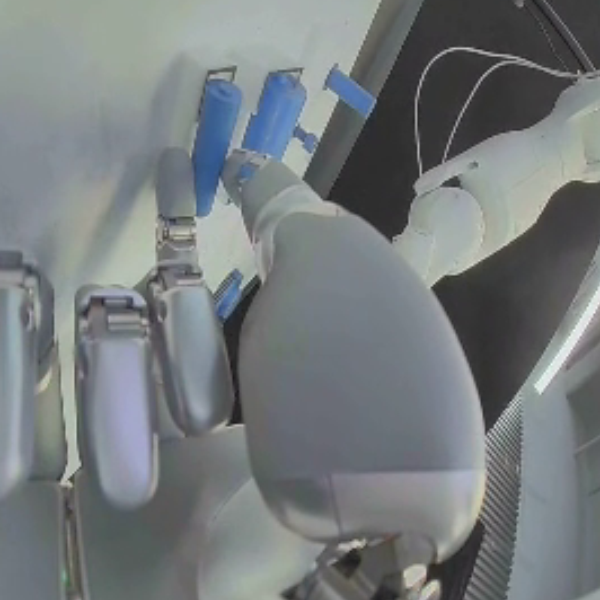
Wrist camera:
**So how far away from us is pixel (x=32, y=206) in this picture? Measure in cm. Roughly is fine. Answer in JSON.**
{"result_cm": 7}

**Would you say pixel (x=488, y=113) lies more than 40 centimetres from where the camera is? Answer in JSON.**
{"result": true}

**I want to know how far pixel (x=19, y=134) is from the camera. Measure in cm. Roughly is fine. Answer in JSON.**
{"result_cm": 5}

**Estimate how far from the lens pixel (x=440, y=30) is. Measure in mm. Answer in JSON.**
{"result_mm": 542}

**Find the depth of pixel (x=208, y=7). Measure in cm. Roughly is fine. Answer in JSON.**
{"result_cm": 8}

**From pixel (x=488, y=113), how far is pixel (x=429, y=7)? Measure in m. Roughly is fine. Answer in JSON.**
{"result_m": 0.23}

